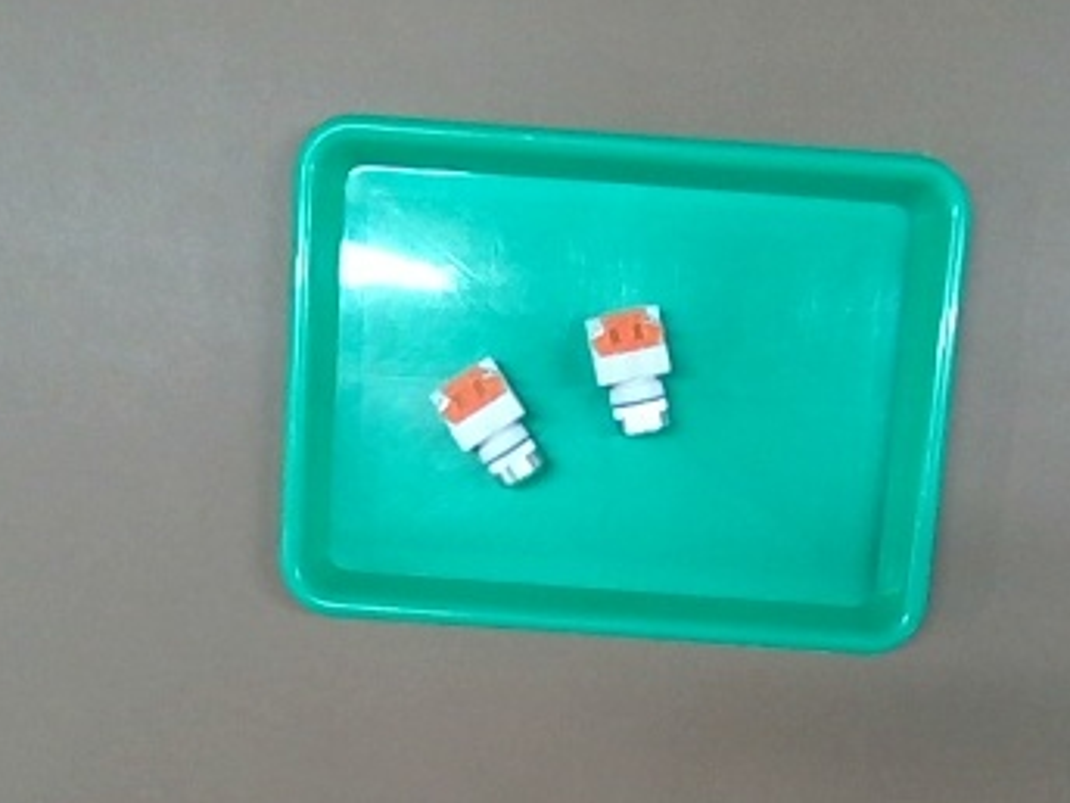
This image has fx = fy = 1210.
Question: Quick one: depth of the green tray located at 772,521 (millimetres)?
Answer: approx. 649 millimetres

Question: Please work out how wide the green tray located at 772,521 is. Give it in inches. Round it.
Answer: approx. 13 inches

